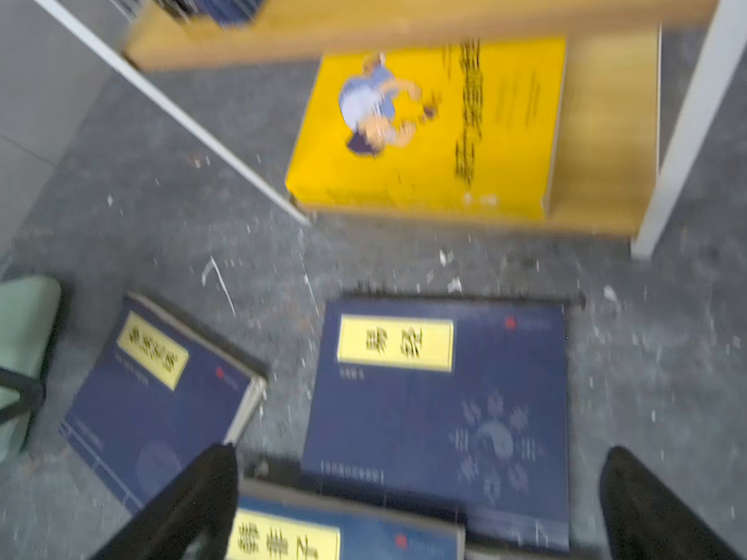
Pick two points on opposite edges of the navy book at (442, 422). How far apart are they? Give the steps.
Real span ~ 18.4 cm
Edges: (310, 419), (566, 426)
Apparent span = sqrt((566 - 310)**2 + (426 - 419)**2) = 256 px
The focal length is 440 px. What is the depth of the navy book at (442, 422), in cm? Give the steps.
Depth = focal length * real span / apparent span = 440 * 18.4 / 256 = 31.6 cm
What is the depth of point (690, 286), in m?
0.292
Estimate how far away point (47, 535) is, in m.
0.376
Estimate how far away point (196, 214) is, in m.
0.475
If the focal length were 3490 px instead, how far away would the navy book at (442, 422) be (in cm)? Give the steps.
Depth = focal length * real span / apparent span = 3490 * 18.4 / 256 = 250.8 cm
